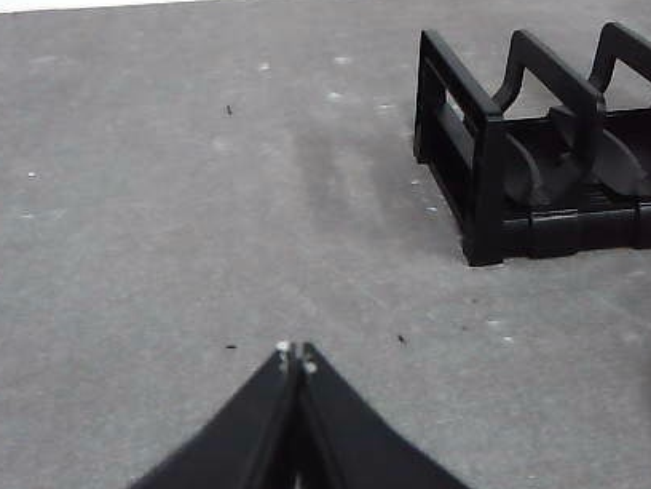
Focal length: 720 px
Input: How far back from pixel (x=420, y=462) is pixel (x=621, y=37) along the optical axis? In cm, please. Just the number.
Output: 31.0
Input: What's the spatial distance between pixel (x=134, y=144) and pixel (x=420, y=462)? In cm, please. Just the number.
Output: 41.1
Input: Could you check if pixel (x=43, y=417) is closer to the camera than 40 cm? Return a boolean.
Output: True
Input: Looking from the camera, how much further away is pixel (x=134, y=144) than pixel (x=313, y=304)? In cm, please. Just the number.
Output: 13.5
